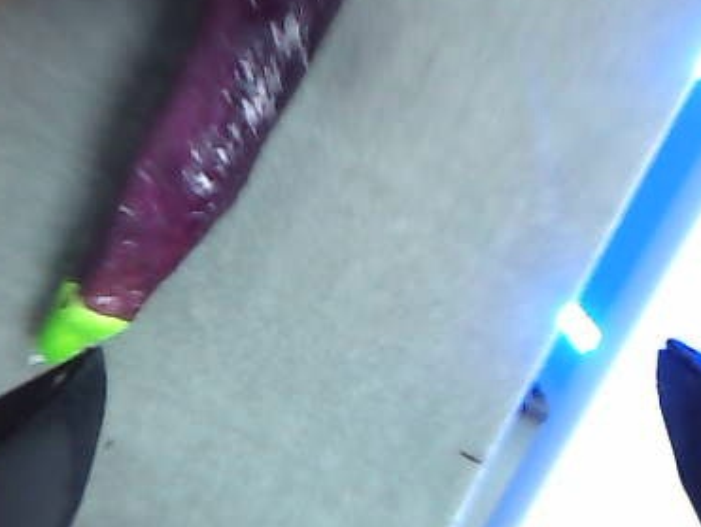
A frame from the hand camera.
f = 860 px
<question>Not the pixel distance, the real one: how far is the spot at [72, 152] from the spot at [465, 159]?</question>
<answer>The distance is about 12.4 centimetres.</answer>
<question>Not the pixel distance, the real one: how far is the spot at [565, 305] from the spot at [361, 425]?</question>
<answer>The distance is about 8.1 centimetres.</answer>
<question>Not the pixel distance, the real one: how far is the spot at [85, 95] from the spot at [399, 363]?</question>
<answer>The distance is about 13.3 centimetres.</answer>
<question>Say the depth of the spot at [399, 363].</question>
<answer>The spot at [399, 363] sits about 29.4 centimetres away.</answer>
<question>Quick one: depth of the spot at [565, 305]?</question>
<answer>It's 29.2 centimetres away.</answer>
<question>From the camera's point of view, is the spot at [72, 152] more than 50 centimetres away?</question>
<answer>No.</answer>
